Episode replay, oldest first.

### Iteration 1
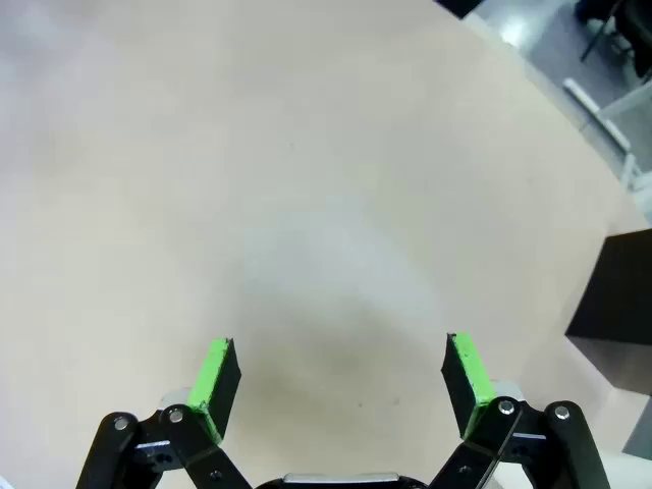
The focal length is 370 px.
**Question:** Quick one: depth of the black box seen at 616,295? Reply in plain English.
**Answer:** Estimated at 24 cm.

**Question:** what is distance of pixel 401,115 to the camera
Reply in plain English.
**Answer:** Around 27 cm.

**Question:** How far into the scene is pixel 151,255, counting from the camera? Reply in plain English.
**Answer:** Maybe 24 cm.


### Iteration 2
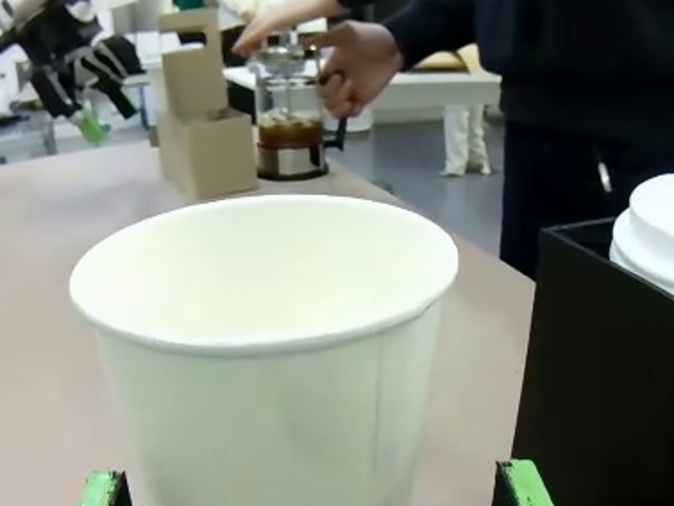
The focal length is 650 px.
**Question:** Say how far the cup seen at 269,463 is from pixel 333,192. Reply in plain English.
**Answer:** Around 66 cm, point to point.

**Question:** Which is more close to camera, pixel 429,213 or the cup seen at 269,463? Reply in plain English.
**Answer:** The cup seen at 269,463 is closer to the camera.

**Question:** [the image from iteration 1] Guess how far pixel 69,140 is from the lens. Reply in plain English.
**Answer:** Around 23 cm.

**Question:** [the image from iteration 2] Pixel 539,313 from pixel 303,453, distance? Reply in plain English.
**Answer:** About 13 cm apart.


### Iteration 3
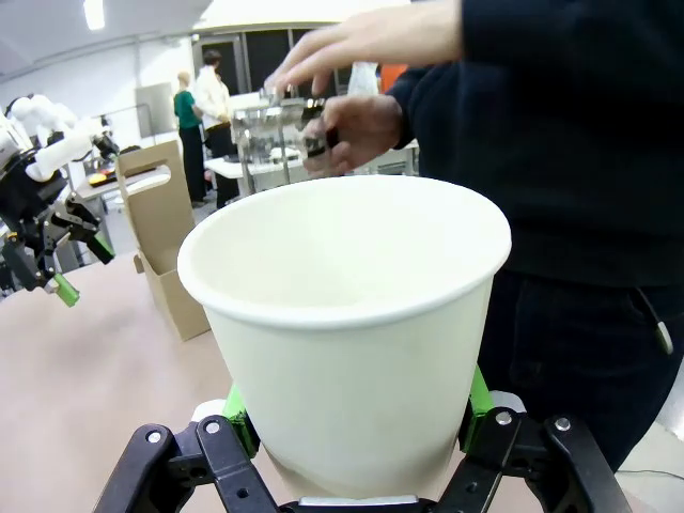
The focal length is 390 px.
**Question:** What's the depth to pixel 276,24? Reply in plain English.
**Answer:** 555 cm.


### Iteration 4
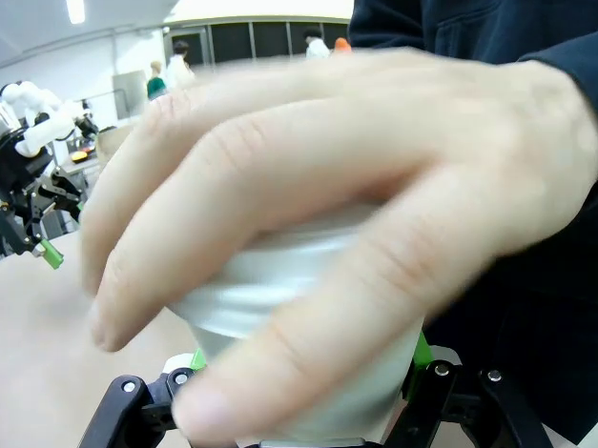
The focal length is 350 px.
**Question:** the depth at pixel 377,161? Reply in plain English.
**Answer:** It's roughly 7 cm from the lens.


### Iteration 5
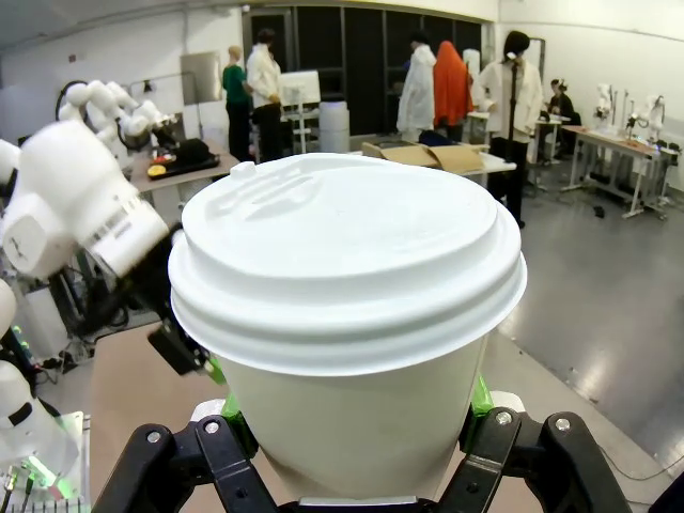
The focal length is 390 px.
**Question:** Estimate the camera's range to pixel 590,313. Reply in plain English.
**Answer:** Somewhere near 220 cm.

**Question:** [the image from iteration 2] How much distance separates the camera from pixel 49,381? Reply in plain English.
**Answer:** Approximately 40 cm.

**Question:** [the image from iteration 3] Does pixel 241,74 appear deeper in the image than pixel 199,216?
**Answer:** Yes

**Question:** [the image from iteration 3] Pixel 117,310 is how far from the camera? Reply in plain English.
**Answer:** That's 53 cm.

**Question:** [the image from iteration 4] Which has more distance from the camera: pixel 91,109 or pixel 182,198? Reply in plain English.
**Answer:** It's pixel 91,109.

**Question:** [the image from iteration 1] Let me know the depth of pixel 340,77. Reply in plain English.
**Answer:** Maybe 27 cm.

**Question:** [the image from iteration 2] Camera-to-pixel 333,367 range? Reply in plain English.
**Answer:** About 12 cm from the camera.

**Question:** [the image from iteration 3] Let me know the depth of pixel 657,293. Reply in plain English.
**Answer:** Around 23 cm.

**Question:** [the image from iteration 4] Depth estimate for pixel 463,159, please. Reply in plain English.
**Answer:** About 7 cm from the camera.

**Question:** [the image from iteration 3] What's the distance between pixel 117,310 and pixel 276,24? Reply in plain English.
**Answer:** I get 651 cm.

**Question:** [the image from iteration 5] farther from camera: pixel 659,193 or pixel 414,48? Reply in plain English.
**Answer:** Pixel 659,193 is deeper.

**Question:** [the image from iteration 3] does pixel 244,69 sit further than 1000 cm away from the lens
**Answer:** No

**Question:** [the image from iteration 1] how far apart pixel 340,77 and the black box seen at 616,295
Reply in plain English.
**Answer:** My estimate is 29 cm.

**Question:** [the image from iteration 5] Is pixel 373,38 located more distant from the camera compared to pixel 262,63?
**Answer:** Yes

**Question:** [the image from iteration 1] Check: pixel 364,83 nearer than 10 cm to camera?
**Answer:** No

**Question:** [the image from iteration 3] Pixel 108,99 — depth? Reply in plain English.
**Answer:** The depth is 482 cm.

